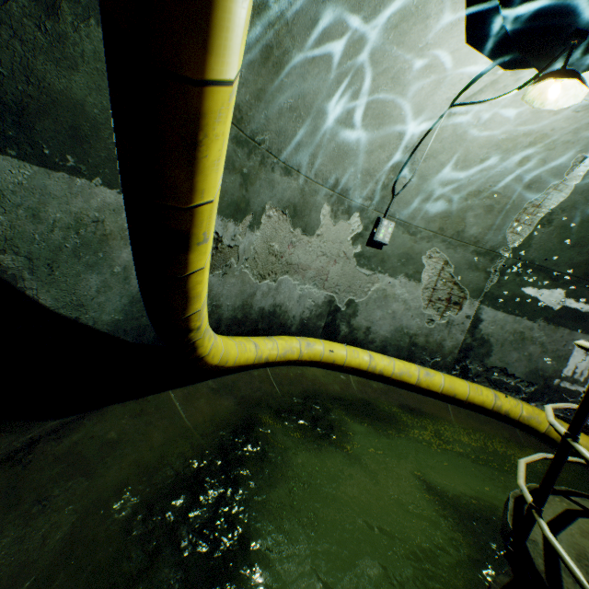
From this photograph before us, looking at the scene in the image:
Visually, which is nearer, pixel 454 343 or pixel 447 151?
pixel 447 151

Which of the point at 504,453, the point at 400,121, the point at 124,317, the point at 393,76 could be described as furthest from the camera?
the point at 504,453

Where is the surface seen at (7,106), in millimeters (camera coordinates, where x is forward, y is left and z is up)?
(1397, 1360, 893)

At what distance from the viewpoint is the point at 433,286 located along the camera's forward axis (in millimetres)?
5488

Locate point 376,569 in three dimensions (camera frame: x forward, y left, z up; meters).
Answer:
(2.38, -0.67, -2.22)

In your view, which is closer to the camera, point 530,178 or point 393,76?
point 393,76

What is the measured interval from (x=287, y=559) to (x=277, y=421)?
150 centimetres

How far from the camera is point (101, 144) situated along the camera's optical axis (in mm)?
1930

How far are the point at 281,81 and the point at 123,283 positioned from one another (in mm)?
2498

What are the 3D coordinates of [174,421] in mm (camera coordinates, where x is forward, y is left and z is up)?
(2920, 1191, -1264)

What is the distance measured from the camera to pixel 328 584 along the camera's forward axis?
215 centimetres

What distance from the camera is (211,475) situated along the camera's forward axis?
8.53 ft

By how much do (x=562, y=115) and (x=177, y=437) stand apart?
18.8 ft

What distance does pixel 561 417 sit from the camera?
560 centimetres

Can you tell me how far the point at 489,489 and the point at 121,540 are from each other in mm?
4317

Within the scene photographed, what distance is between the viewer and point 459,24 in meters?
2.85

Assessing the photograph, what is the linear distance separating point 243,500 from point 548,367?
6.05 m

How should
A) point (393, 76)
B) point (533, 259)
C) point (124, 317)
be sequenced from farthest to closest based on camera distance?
point (533, 259) → point (393, 76) → point (124, 317)

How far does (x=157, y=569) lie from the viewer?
5.96 ft

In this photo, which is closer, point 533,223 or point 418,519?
point 418,519

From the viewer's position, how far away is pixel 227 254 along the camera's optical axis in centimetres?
369

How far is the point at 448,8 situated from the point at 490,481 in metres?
5.56

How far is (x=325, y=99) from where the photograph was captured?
343 cm
